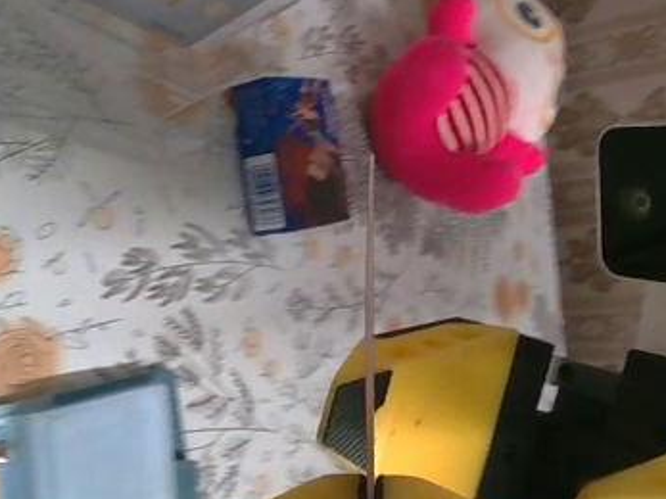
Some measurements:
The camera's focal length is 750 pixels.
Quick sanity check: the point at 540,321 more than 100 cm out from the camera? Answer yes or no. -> No
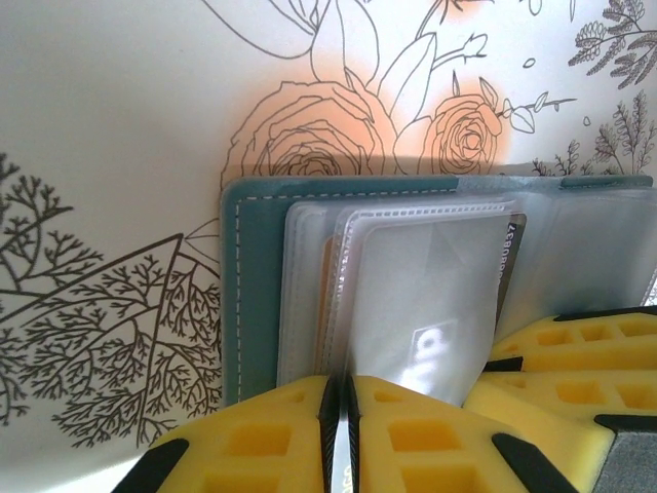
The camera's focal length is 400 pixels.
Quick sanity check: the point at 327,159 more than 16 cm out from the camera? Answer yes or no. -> No
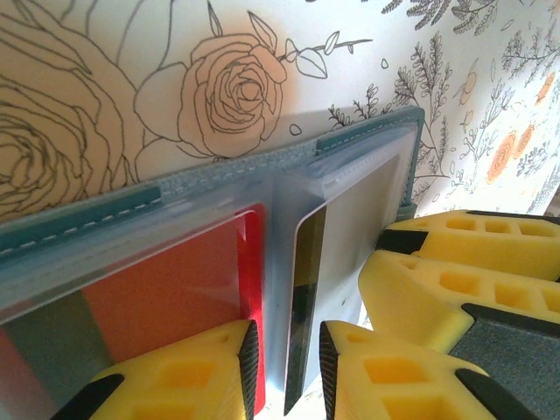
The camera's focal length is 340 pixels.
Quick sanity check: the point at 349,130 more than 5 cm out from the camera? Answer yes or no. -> Yes
